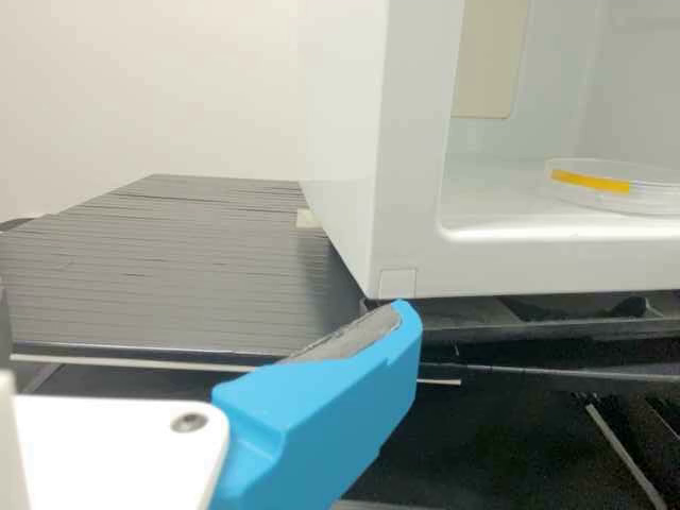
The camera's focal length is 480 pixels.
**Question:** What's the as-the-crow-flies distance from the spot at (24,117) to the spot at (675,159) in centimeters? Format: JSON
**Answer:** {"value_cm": 96}

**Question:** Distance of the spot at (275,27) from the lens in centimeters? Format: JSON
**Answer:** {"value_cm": 80}

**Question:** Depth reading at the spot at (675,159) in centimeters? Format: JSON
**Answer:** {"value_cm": 39}

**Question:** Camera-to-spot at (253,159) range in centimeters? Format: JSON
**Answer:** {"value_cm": 87}

